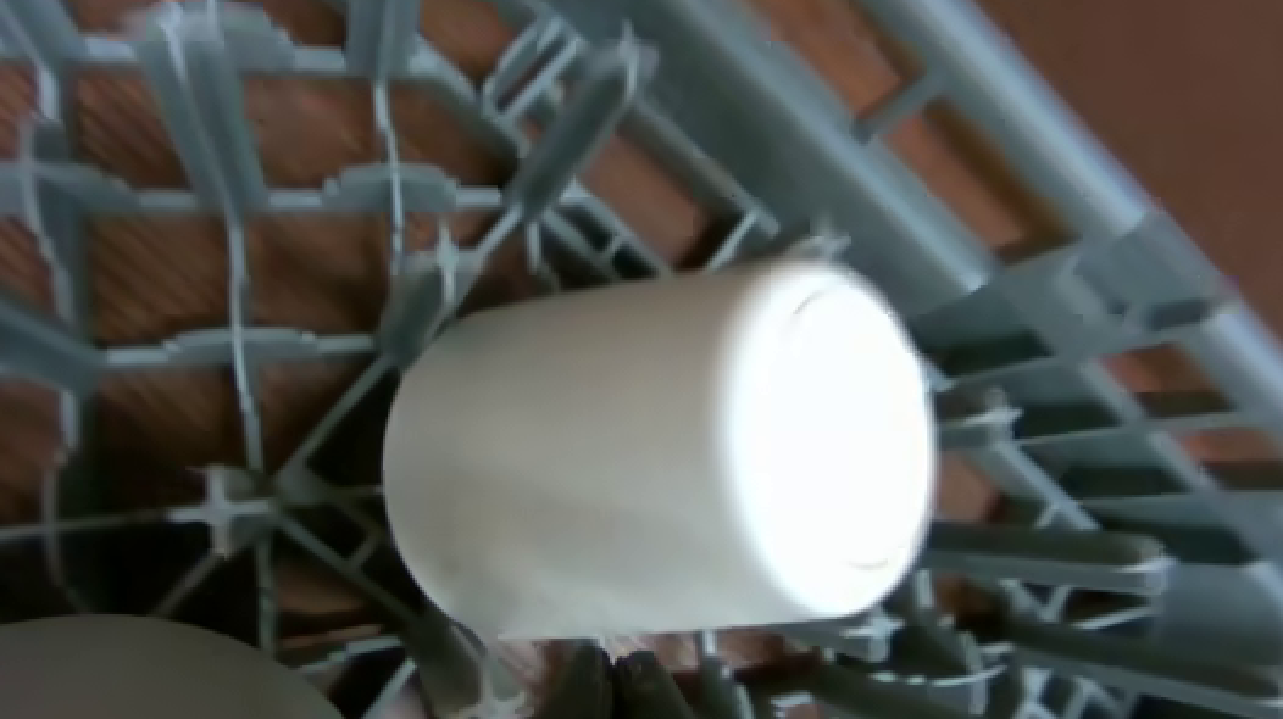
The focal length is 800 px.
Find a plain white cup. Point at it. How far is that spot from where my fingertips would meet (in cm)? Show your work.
Where the fingertips would meet: at (608, 684), depth ≈ 9.5 cm
Plain white cup: at (652, 452), depth ≈ 12.2 cm
Ahead = object depth - fingertip depth = 12.2 - 9.5 = 2.7 cm
Right of the fingertips ≈ 0.6 cm
Down from the fingertips ≈ -2.6 cm
Distance = √(ahead² + right² + down²) = √(2.7² + 0.6² + (-2.6)²) = 3.8 cm
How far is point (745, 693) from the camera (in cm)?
21.1
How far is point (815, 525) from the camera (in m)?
0.122
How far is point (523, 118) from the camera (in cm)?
22.0
